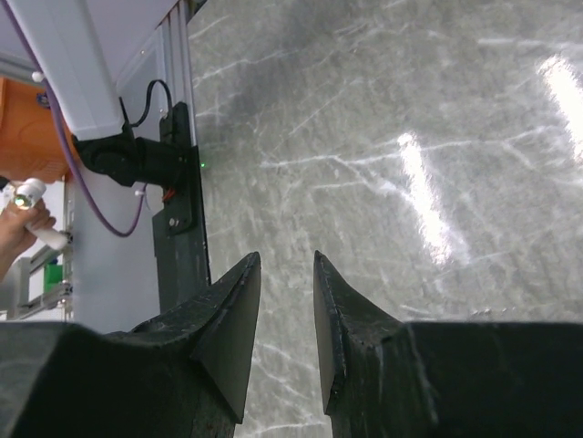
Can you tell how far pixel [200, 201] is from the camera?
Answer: The camera sees pixel [200, 201] at a depth of 49.4 cm.
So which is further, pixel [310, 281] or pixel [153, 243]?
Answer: Comparing pixel [310, 281] with pixel [153, 243], the object at greater depth is pixel [153, 243].
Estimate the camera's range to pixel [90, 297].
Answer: The camera is separated from pixel [90, 297] by 71.5 cm.
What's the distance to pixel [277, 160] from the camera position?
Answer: Seen from the camera, pixel [277, 160] lies at a depth of 40.3 cm.
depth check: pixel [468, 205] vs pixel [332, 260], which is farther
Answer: In terms of distance to the camera, between pixel [468, 205] and pixel [332, 260] the larger belongs to pixel [332, 260].
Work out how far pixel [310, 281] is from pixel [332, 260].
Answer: Measured point to point, pixel [310, 281] and pixel [332, 260] are 3.4 cm apart.
